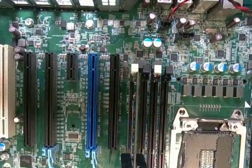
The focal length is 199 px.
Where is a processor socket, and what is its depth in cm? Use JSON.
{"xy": [206, 154], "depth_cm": 19.8}
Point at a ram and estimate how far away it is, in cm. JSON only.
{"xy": [133, 132], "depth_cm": 19.6}
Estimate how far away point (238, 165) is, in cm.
20.0
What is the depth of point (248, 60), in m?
0.195
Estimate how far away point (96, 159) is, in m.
0.199
